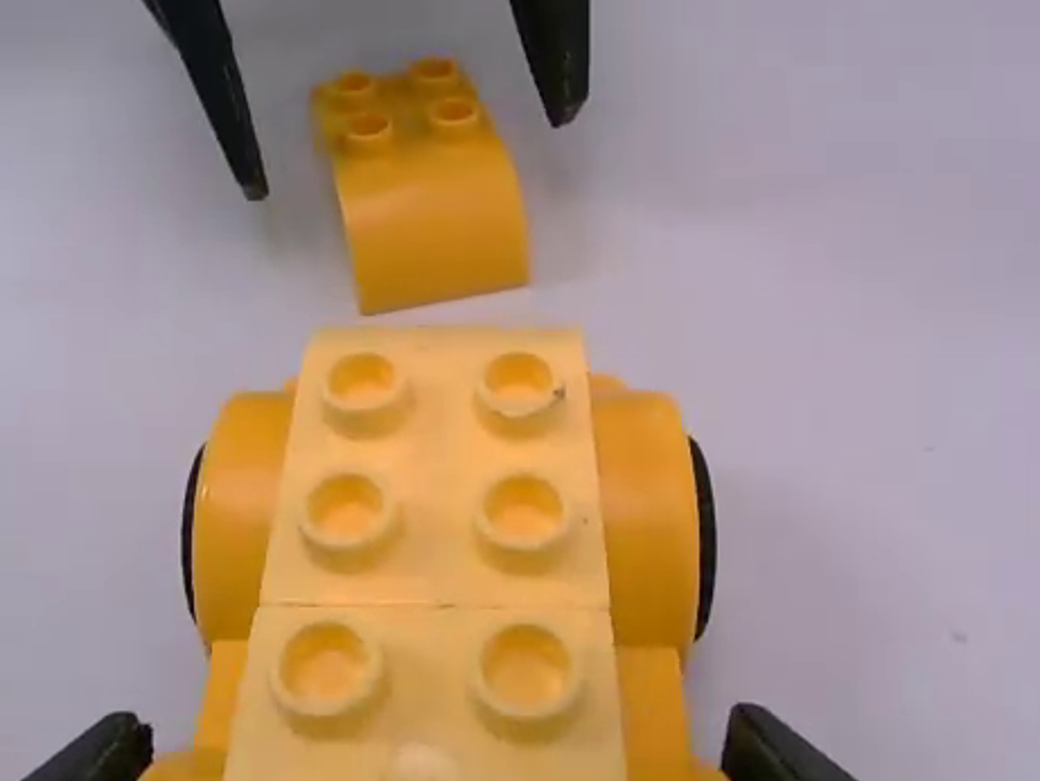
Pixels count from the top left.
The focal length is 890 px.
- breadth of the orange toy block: 0.031 m.
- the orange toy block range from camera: 0.155 m.
